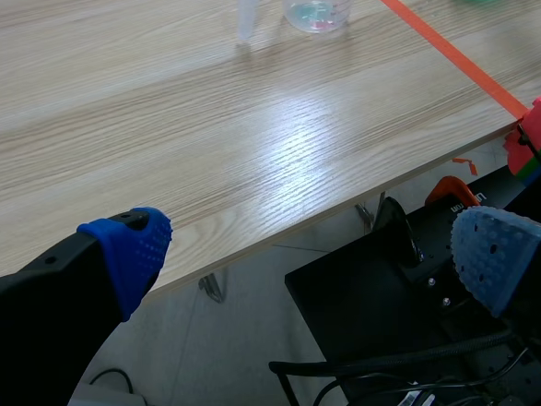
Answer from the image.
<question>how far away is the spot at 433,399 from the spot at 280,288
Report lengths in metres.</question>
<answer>0.614 metres.</answer>
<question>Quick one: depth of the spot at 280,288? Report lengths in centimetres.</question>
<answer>98.3 centimetres.</answer>
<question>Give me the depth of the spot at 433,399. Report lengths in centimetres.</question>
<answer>38.8 centimetres.</answer>
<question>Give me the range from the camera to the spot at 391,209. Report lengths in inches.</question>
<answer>19.5 inches.</answer>
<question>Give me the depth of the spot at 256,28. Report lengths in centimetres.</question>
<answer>40.6 centimetres.</answer>
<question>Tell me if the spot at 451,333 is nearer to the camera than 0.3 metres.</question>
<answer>No.</answer>
